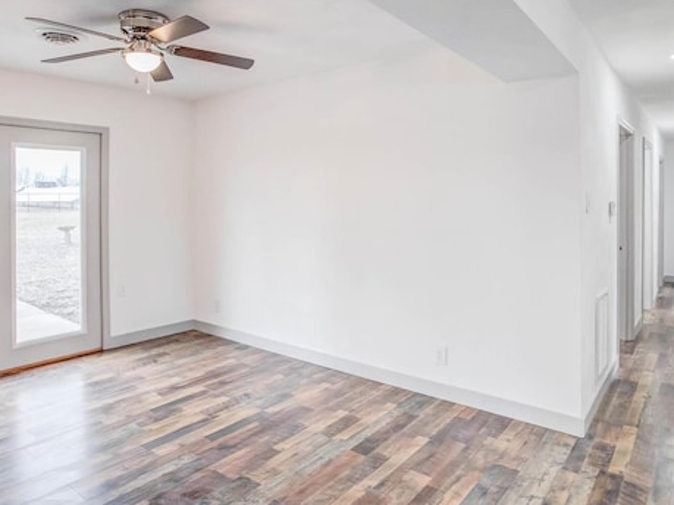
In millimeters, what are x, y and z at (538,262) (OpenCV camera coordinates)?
(1284, 64, 3467)

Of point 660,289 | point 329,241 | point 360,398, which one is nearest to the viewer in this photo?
point 360,398

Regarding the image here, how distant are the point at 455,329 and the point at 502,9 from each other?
2.24 metres

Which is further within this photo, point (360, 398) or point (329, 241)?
point (329, 241)

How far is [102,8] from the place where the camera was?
2991 millimetres

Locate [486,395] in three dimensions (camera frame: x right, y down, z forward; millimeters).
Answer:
(1027, 987, 3682)

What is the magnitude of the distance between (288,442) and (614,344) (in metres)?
2.94

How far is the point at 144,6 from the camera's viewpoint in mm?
2968

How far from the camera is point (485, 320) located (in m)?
3.70

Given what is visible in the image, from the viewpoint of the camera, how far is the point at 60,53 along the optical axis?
390 cm

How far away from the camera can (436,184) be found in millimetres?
3882

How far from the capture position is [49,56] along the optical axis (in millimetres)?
3964

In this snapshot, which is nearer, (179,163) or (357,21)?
(357,21)

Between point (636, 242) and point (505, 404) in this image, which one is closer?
point (505, 404)

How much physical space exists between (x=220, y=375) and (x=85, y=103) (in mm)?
2772

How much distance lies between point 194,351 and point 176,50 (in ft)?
9.49

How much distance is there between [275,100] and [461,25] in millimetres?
2797

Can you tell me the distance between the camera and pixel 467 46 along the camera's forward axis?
2.71 metres

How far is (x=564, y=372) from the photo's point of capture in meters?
3.38

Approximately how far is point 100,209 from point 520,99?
12.6ft

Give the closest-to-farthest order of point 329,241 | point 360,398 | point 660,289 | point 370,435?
point 370,435, point 360,398, point 329,241, point 660,289

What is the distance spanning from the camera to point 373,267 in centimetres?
428

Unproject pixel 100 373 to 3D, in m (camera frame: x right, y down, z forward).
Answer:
(-2.00, 1.02, 4.38)
